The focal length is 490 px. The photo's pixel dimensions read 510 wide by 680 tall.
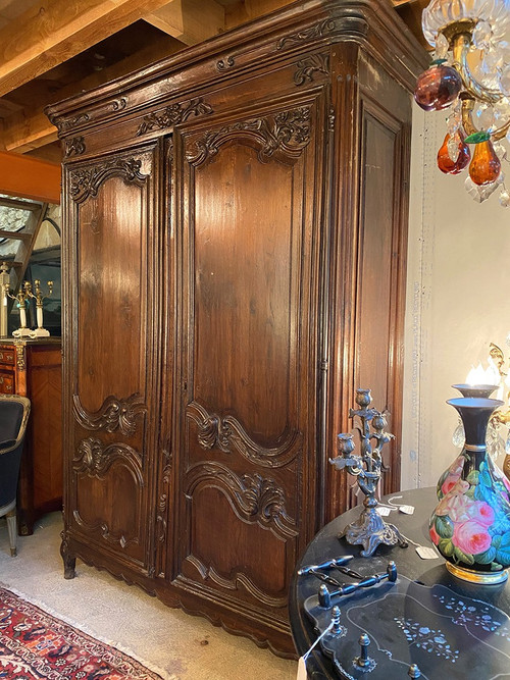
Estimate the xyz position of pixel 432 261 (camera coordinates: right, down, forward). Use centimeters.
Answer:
(71, -31, 197)

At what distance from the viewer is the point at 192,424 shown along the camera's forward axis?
6.44 ft

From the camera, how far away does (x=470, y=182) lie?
1171 mm

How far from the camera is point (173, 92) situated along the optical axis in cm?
197

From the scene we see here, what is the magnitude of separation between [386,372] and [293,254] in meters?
0.60

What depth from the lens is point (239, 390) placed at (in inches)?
71.8

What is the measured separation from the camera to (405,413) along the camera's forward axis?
2049 mm

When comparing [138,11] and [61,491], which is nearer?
[138,11]

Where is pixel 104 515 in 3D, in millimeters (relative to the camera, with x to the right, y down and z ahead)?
(-709, 827, 2322)

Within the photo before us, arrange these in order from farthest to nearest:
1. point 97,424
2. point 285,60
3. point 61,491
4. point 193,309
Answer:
point 61,491
point 97,424
point 193,309
point 285,60

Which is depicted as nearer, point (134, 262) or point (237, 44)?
point (237, 44)

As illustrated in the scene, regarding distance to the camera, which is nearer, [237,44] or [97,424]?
[237,44]

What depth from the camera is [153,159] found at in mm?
2066

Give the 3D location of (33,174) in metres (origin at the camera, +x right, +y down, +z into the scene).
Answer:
(-1.60, -1.19, 3.56)

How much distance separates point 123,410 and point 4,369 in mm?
1392

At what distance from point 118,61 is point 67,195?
0.90 metres

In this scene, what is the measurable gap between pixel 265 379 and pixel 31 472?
6.66 feet

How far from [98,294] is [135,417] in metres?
0.61

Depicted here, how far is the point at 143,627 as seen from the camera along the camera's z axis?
205 centimetres

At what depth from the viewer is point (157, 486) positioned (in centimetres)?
209

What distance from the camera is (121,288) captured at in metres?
2.21

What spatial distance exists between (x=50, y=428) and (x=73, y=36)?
226cm

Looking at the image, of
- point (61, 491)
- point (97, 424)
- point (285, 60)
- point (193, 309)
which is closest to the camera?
point (285, 60)
